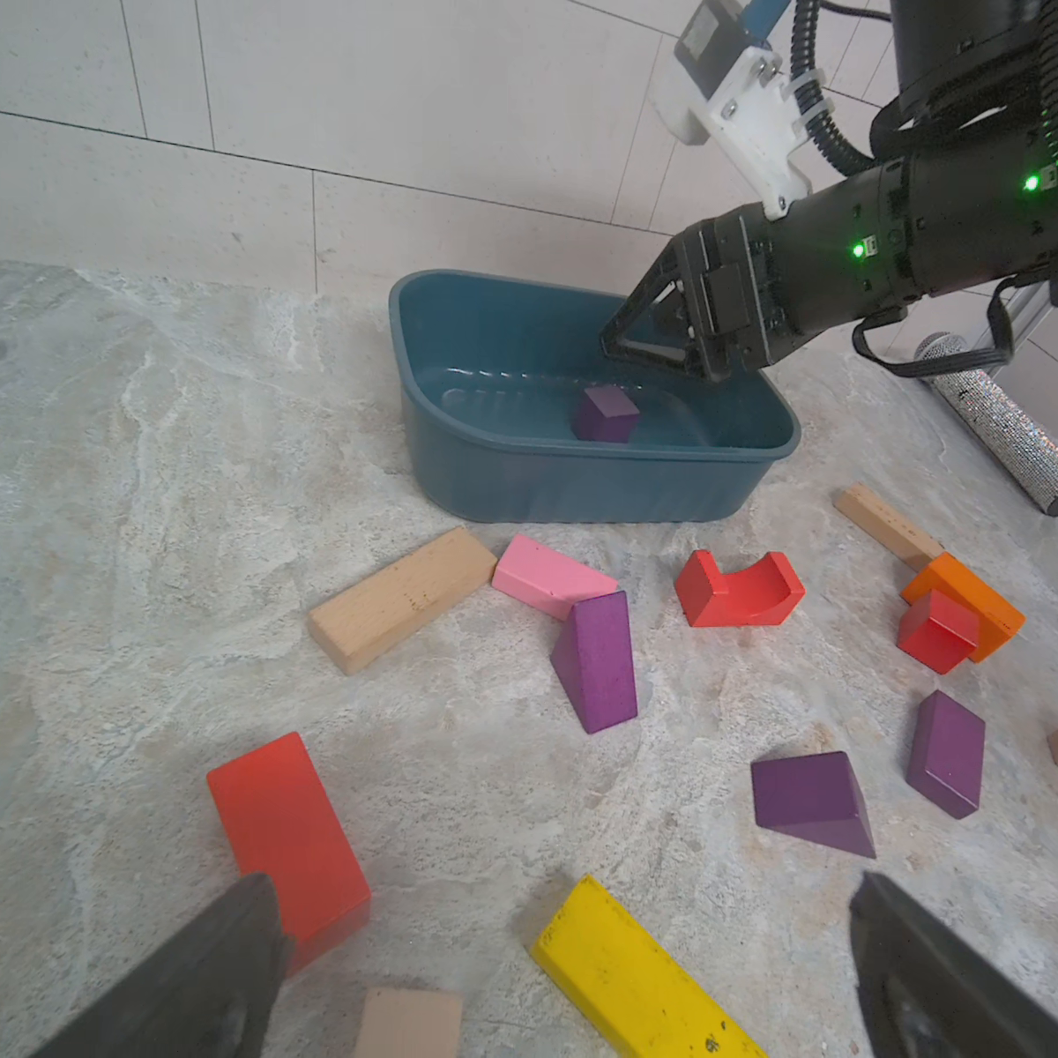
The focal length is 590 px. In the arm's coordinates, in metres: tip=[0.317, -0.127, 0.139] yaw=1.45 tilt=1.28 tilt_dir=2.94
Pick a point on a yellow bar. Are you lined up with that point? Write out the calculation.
Yellow bar: pixel (633, 979)
Going straight down, the gripper lands at: (466, 1031)
Offset right in the image ~ 0.054 m
Offset up in the image ~ 0.015 m
Image right, in the arm's axes = (cos(yaw), sin(yaw)) = (cos(1.45), sin(1.45)) = (0.121, 0.993)
Image up, in the arm's axes = (-sin(yaw), cos(yaw)) = (-0.993, 0.121)
Move = offset right * image right + offset up * image up = 0.054 * (0.121, 0.993) + 0.015 * (-0.993, 0.121) = (-0.008, 0.055) m
Goal = tip + move = (0.317, -0.127) + (-0.008, 0.055) = (0.309, -0.072) m
Distance to move = sqrt((-0.008)**2 + 0.055**2) = 0.056 m
Lined up (within 0.02 m)? 0.056 >= 0.02, so no
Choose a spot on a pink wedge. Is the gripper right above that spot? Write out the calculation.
Pink wedge: pixel (542, 574)
Going straight down, the gripper lands at: (466, 1031)
Offset right in the image ~ 0.013 m
Offset up in the image ~ 0.173 m
Image right, in the arm's axes = (cos(yaw), sin(yaw)) = (cos(1.45), sin(1.45)) = (0.121, 0.993)
Image up, in the arm's axes = (-sin(yaw), cos(yaw)) = (-0.993, 0.121)
Move = offset right * image right + offset up * image up = 0.013 * (0.121, 0.993) + 0.173 * (-0.993, 0.121) = (-0.170, 0.034) m
Goal = tip + move = (0.317, -0.127) + (-0.170, 0.034) = (0.147, -0.093) m
Distance to move = sqrt((-0.170)**2 + 0.034**2) = 0.173 m
Lined up (within 0.02 m)? 0.173 >= 0.02, so no
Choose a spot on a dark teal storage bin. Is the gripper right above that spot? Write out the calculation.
Dark teal storage bin: pixel (571, 487)
Going straight down, the gripper lands at: (466, 1031)
Offset right in the image ~ 0.024 m
Offset up in the image ~ 0.223 m
Image right, in the arm's axes = (cos(yaw), sin(yaw)) = (cos(1.45), sin(1.45)) = (0.121, 0.993)
Image up, in the arm's axes = (-sin(yaw), cos(yaw)) = (-0.993, 0.121)
Move = offset right * image right + offset up * image up = 0.024 * (0.121, 0.993) + 0.223 * (-0.993, 0.121) = (-0.219, 0.051) m
Goal = tip + move = (0.317, -0.127) + (-0.219, 0.051) = (0.098, -0.076) m
Distance to move = sqrt((-0.219)**2 + 0.051**2) = 0.225 m
Lined up (within 0.02 m)? 0.225 >= 0.02, so no
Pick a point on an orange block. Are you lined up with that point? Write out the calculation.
Orange block: pixel (969, 599)
Going straight down, the gripper lands at: (466, 1031)
Offset right in the image ~ 0.285 m
Offset up in the image ~ 0.210 m
Image right, in the arm's axes = (cos(yaw), sin(yaw)) = (cos(1.45), sin(1.45)) = (0.121, 0.993)
Image up, in the arm's axes = (-sin(yaw), cos(yaw)) = (-0.993, 0.121)
Move = offset right * image right + offset up * image up = 0.285 * (0.121, 0.993) + 0.210 * (-0.993, 0.121) = (-0.174, 0.308) m
Goal = tip + move = (0.317, -0.127) + (-0.174, 0.308) = (0.143, 0.181) m
Distance to move = sqrt((-0.174)**2 + 0.308**2) = 0.354 m
Lined up (within 0.02 m)? 0.354 >= 0.02, so no
